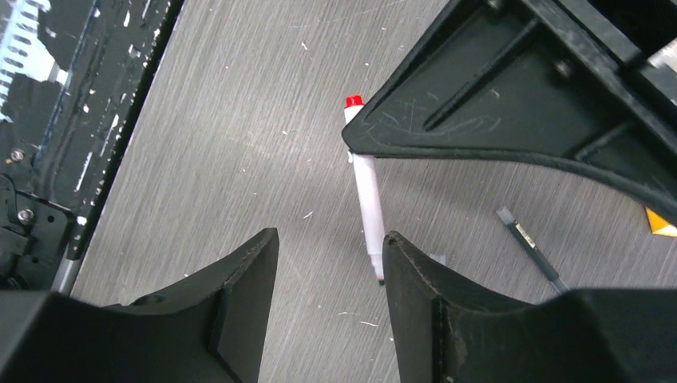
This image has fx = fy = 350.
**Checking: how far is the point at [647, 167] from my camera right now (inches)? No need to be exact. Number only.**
4

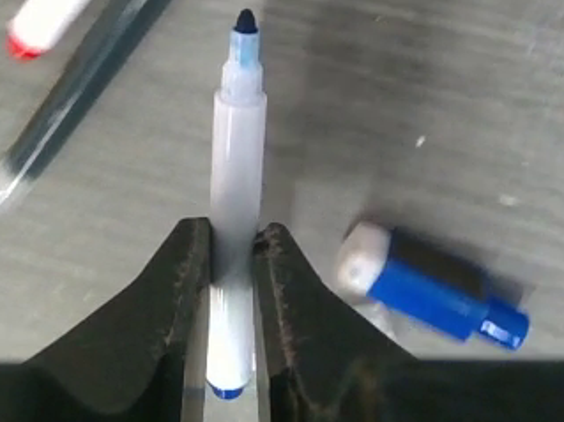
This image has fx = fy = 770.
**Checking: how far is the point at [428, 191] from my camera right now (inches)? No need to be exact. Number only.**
6

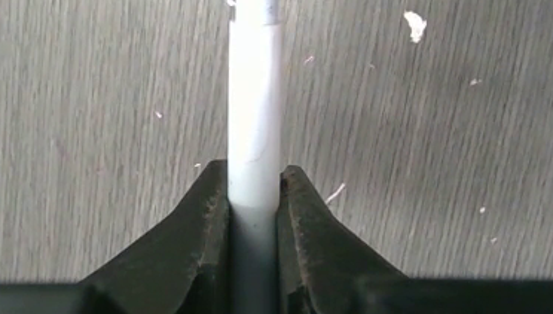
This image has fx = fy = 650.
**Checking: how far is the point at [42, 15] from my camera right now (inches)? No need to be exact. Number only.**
9

